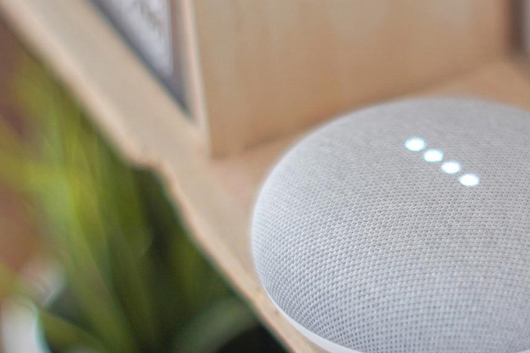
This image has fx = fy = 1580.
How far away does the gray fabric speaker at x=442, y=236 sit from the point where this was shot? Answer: 396 millimetres
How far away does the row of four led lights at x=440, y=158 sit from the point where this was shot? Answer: 420 millimetres
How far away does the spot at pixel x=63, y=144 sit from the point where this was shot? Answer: 608 millimetres
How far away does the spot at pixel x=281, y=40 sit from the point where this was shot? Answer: 491 millimetres
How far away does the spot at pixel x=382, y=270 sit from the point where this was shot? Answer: 393 millimetres
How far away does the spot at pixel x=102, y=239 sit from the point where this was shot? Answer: 584 millimetres
